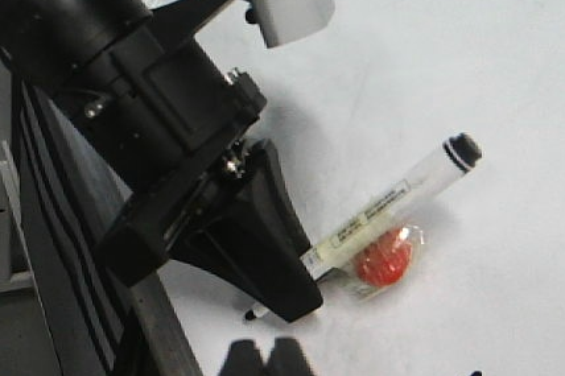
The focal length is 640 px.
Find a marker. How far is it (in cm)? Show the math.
Position in the image: (456, 157)
Endpoints: (310, 274), (474, 142)
Span in the image = √((474 − 310)² + (274 − 142)²) = 211 px
True span ≈ 9.4 cm
Distance from the camera = focal length × true span ÷ span in the image = 640 × 9.4 ÷ 211 = 28.5 cm
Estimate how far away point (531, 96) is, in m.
0.294
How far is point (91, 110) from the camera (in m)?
0.259
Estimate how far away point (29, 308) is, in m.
1.246
